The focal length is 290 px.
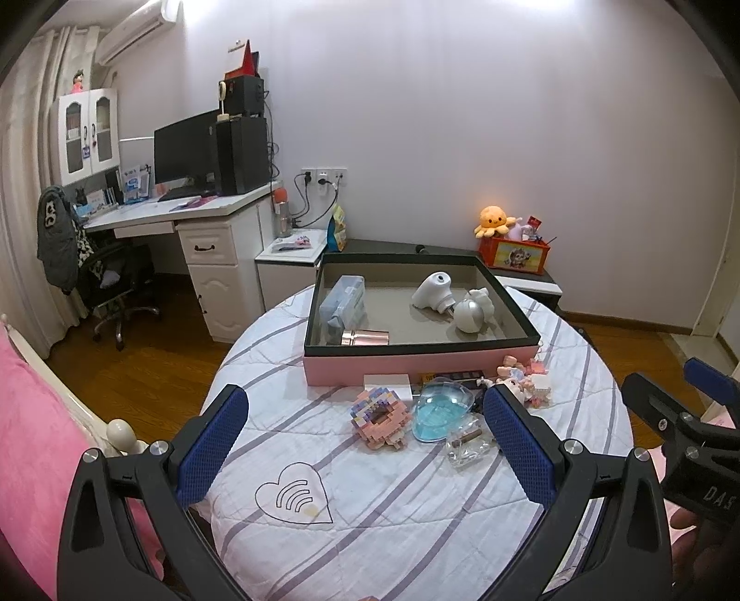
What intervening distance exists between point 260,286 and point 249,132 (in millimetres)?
751

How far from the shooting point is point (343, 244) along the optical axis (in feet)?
4.696

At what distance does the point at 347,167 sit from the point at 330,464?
138.9 cm

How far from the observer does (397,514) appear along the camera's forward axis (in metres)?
0.188

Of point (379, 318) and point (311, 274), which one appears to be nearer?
point (379, 318)

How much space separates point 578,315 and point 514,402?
2039 mm

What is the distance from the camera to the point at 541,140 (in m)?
1.068

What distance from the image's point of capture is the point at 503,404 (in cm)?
8.9

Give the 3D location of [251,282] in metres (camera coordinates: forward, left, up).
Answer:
(1.256, 0.521, 0.101)

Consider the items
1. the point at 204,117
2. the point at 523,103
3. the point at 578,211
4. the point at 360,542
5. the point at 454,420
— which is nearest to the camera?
the point at 360,542

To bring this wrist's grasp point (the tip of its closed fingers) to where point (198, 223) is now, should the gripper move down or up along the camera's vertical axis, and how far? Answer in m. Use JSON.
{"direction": "up", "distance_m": 0.371}

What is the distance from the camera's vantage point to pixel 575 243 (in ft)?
4.325

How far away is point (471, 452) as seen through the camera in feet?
0.777

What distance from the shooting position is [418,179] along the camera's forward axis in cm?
131.3

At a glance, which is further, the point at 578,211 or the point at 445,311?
the point at 578,211

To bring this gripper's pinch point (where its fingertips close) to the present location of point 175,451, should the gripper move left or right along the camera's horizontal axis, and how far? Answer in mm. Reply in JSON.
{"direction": "left", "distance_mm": 54}

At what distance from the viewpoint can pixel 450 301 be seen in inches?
16.24

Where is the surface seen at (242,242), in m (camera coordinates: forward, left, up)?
(1.129, 0.521, 0.268)

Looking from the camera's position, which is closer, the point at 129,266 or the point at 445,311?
the point at 445,311

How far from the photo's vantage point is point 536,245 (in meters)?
1.180

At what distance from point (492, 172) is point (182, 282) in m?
2.210

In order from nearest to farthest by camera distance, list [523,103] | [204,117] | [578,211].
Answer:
[523,103]
[204,117]
[578,211]

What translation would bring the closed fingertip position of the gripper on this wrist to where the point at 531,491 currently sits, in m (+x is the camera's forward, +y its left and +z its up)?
(-0.070, -0.050, -0.021)

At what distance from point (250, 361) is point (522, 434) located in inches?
12.87

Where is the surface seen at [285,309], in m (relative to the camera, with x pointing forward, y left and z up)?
(0.434, 0.122, -0.008)

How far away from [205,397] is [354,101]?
155.9cm

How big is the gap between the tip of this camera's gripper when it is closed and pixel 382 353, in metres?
0.164
